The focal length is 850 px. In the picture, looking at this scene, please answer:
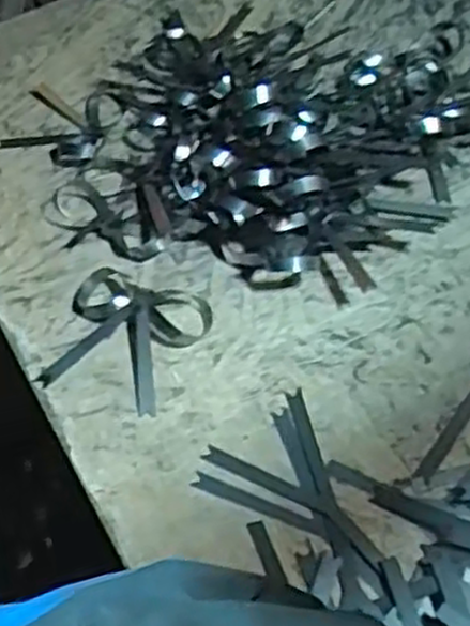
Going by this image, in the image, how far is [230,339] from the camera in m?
0.542

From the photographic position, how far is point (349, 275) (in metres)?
0.571

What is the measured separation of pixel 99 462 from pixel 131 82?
32.8 cm

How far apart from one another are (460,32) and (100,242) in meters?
0.359

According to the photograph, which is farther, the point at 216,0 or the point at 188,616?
the point at 216,0

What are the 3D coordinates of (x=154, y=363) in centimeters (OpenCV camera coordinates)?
(-5.0, 3.1, 52.8)

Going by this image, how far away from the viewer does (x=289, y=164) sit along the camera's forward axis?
0.533 meters

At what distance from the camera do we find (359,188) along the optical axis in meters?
0.593

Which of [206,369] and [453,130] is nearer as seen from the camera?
[206,369]

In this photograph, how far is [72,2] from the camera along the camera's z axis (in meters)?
0.745

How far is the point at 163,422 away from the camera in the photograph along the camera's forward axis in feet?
1.658

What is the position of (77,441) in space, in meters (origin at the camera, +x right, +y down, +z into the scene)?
(-0.093, 0.076, 0.499)

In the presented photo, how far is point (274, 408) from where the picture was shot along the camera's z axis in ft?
1.678

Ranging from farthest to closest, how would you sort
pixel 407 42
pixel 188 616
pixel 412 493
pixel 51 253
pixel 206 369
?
pixel 407 42 > pixel 51 253 > pixel 206 369 > pixel 412 493 > pixel 188 616

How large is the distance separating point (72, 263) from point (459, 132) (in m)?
0.298

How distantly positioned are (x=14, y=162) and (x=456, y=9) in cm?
40.0

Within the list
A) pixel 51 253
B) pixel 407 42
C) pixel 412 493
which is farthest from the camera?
pixel 407 42

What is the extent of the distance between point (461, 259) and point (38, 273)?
0.937 feet

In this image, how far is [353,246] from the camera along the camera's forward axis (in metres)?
0.580

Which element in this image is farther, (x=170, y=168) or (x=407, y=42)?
(x=407, y=42)

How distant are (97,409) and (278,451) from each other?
112mm

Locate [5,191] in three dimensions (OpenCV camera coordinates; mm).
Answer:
(-167, -89, 614)

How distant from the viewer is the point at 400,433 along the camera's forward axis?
502mm
